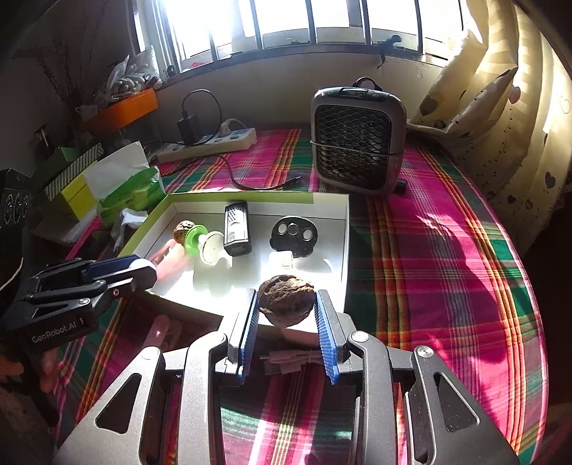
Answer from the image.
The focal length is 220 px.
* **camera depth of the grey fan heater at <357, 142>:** 22 cm.
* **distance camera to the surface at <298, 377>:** 14 cm.
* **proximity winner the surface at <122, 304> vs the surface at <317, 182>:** The surface at <122, 304>.
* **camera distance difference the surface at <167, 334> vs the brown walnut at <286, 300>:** 5 cm.
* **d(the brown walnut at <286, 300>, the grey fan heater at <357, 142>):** 20 cm.
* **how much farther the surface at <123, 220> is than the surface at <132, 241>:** 4 cm.
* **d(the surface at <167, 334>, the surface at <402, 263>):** 22 cm.
